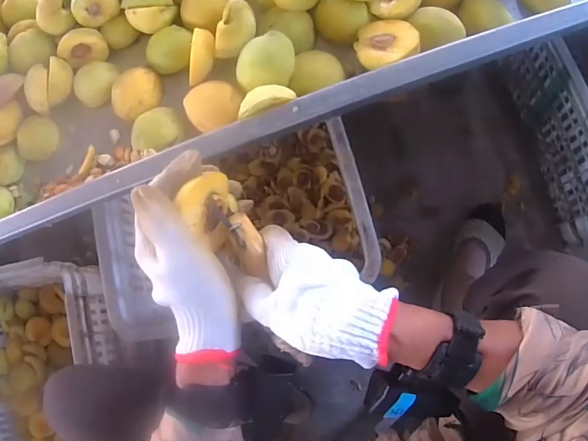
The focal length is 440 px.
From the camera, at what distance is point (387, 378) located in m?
0.294

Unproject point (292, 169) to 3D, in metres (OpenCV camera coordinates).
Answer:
(-0.002, -0.078, 0.662)

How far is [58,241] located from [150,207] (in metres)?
0.712

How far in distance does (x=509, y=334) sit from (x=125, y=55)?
0.483 meters

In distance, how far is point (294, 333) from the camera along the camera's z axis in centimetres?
27.5

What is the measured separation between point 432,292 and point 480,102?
35.8cm

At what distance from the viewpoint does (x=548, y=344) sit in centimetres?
24.9

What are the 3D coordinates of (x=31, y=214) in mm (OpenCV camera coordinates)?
(-261, -1, 378)

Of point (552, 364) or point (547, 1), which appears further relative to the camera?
point (547, 1)

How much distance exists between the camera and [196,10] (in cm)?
39.8

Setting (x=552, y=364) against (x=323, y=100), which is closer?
(x=552, y=364)

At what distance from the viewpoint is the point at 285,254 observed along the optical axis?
11.48 inches

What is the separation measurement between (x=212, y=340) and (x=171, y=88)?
27.3cm

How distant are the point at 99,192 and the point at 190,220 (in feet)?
0.429

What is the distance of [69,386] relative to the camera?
17.47 inches

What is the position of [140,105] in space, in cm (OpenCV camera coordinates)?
(-15.6, -11.6, 41.3)

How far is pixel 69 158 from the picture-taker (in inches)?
17.74

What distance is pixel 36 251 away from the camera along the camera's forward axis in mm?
836

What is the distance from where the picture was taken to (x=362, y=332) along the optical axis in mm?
260

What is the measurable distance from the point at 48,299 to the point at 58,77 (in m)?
0.473
